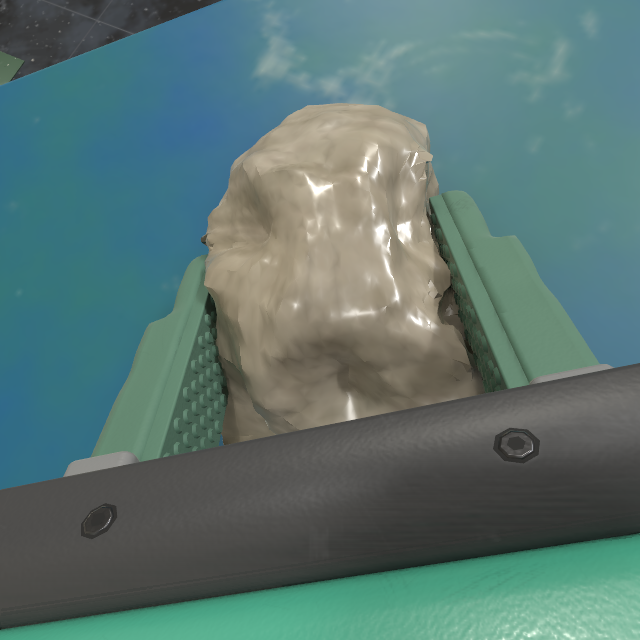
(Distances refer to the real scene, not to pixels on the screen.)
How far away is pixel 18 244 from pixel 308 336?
0.166 m

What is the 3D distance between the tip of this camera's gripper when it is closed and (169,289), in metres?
0.075

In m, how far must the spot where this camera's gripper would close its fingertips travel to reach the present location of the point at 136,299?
0.087

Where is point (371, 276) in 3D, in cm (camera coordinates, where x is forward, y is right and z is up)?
(11.4, 1.1, 0.9)

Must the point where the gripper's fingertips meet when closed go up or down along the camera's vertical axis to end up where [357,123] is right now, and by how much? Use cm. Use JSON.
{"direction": "up", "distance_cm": 3.0}

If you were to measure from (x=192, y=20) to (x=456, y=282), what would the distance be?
0.626 ft

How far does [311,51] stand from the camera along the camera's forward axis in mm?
215

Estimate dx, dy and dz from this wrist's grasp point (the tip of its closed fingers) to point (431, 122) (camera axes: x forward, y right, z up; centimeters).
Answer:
(4.1, 3.7, 5.3)

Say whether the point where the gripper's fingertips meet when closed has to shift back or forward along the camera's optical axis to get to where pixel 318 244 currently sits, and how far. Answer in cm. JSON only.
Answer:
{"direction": "back", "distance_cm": 3.5}

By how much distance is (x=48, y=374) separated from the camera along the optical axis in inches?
7.82

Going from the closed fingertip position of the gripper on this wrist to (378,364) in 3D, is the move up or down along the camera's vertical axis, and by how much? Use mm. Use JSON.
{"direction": "down", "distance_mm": 28}

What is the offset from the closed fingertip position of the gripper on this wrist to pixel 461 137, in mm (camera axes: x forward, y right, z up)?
(37, 47, 46)

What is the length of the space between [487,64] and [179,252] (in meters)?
0.132

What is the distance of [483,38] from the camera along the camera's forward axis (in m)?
0.198

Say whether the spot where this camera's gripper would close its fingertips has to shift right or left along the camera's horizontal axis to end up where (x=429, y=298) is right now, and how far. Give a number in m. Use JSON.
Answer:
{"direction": "right", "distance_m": 0.021}

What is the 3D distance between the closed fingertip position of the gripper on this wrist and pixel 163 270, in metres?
0.079

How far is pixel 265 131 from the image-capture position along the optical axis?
208mm

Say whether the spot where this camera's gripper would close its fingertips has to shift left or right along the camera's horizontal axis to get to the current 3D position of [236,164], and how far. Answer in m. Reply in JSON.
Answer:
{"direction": "left", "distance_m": 0.026}

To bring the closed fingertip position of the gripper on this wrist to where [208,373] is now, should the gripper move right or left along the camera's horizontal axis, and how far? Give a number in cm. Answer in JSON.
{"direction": "left", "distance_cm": 2.8}

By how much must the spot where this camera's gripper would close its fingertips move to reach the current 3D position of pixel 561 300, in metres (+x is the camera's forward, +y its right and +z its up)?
(0.013, 0.071, -0.012)
